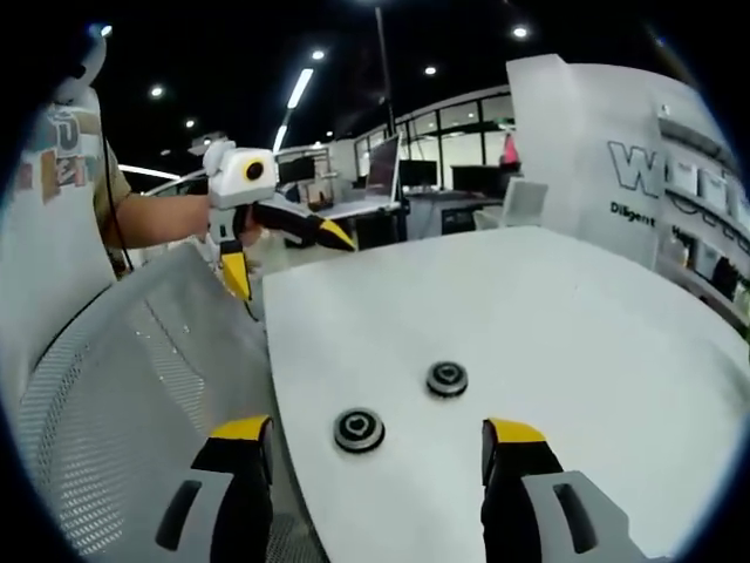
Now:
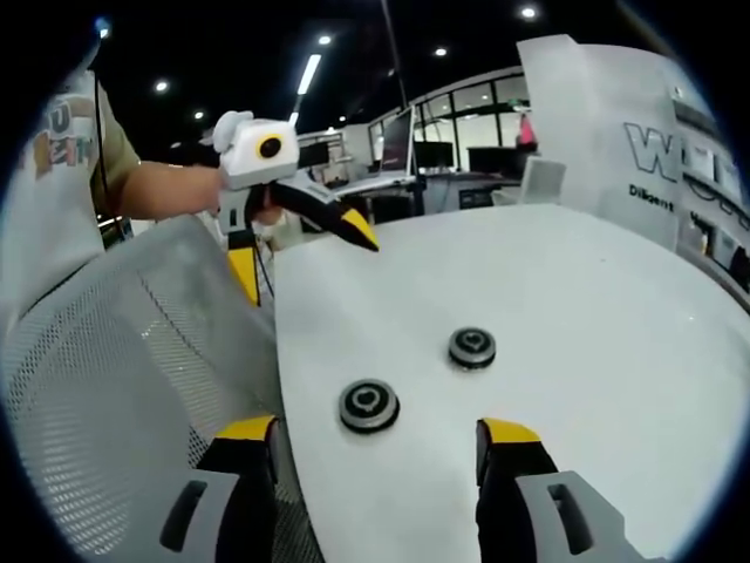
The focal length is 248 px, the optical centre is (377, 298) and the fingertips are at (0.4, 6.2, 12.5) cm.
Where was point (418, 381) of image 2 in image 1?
[400, 407]
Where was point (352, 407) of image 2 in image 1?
[345, 432]
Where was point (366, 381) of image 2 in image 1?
[356, 410]
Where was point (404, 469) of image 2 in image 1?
[392, 483]
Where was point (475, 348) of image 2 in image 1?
[449, 381]
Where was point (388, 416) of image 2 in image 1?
[376, 439]
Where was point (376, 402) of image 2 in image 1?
[365, 428]
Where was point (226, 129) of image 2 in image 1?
[215, 156]
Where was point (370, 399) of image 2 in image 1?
[360, 425]
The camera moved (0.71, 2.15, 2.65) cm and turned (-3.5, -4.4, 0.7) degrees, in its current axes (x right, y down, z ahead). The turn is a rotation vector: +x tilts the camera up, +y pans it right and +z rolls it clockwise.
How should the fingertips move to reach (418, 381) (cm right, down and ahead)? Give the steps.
In image 1: (400, 407)
Lens distortion: too large to triangulate
Depth by eye ≈ 19.6 cm
Right of the camera ≈ 3.4 cm
Down from the camera ≈ 6.9 cm
Offset = (right, down, depth) - fingertips = (3.4, 6.9, 19.6) - (0.4, 6.2, 12.5) = (3.0, 0.7, 7.1) cm
If I closed now, would that point be between the fingertips? no
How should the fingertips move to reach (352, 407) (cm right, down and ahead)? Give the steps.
In image 1: (345, 432)
Lens distortion: too large to triangulate
Depth by eye ≈ 16.1 cm
Right of the camera ≈ -1.8 cm
Down from the camera ≈ 7.6 cm
Offset = (right, down, depth) - fingertips = (-1.8, 7.6, 16.1) - (0.4, 6.2, 12.5) = (-2.2, 1.4, 3.6) cm
If I closed now, would that point be between the fingertips? no
